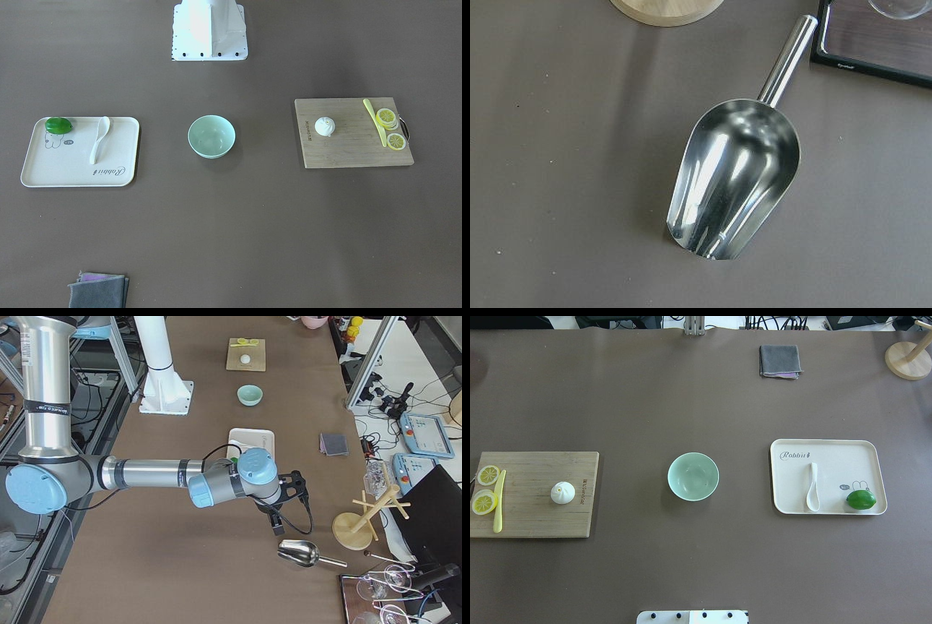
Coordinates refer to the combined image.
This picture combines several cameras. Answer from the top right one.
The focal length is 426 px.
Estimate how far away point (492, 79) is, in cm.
44.3
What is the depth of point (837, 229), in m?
0.396
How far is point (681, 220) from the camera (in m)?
0.380
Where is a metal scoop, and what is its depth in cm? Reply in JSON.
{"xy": [734, 176], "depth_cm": 38.6}
